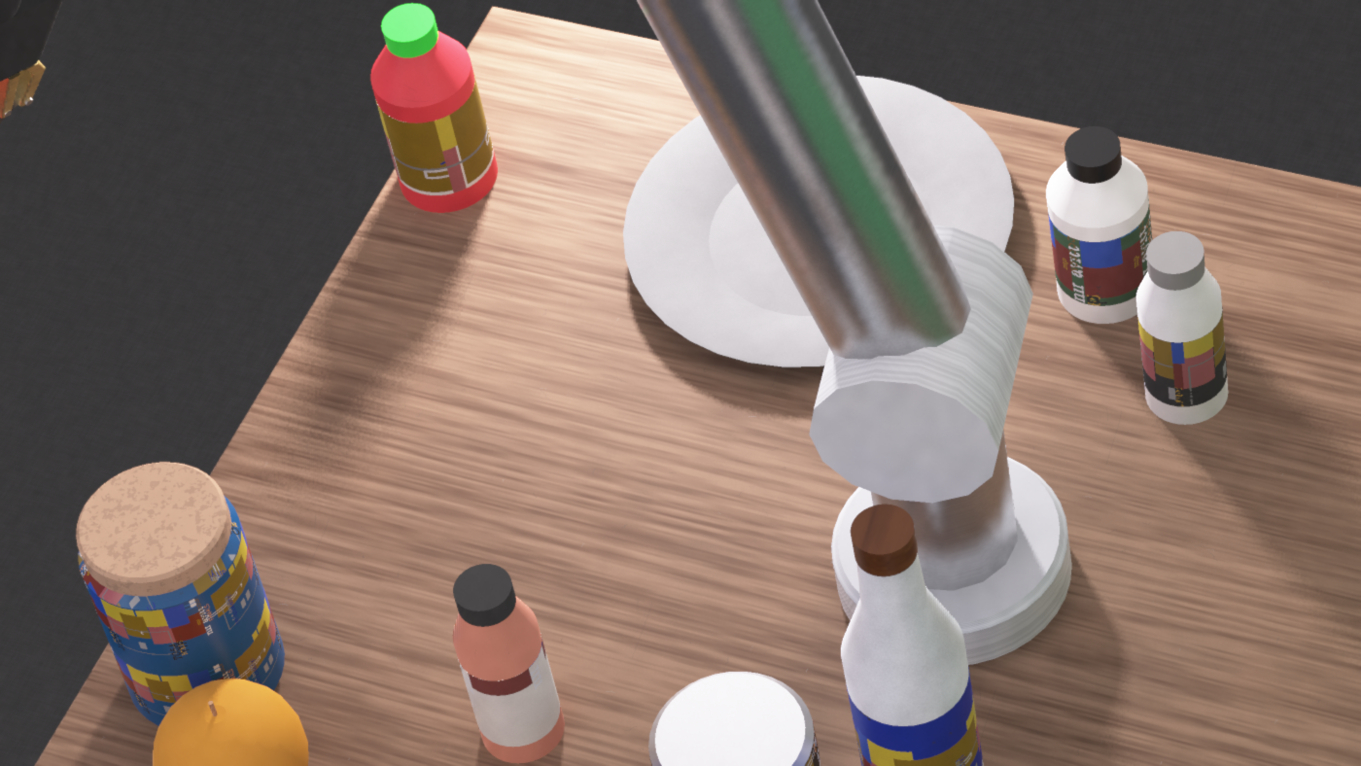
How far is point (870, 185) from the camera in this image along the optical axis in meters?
2.055

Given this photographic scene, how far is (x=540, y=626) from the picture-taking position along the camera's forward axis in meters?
2.325

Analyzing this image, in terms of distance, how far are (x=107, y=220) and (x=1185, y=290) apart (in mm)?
1770

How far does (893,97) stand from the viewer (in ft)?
8.266

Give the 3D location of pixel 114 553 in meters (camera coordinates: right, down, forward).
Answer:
(-0.289, 0.087, 2.224)

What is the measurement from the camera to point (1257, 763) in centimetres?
220.3

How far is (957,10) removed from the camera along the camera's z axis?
389.0cm

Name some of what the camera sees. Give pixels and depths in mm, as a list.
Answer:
- bottle (432,114): 2469 mm

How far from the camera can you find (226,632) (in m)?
2.255

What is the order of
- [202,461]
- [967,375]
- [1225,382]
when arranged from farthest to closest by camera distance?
[202,461]
[1225,382]
[967,375]

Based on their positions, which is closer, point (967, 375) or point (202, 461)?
point (967, 375)

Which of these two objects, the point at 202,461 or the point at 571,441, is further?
the point at 202,461

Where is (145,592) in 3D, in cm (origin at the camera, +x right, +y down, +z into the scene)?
(-27.2, 10.6, 221.7)

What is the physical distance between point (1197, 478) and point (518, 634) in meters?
0.386

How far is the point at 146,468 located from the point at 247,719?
0.472ft

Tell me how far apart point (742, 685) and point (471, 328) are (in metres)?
0.334

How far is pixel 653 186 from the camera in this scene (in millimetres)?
2501

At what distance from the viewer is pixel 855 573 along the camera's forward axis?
227.3 centimetres
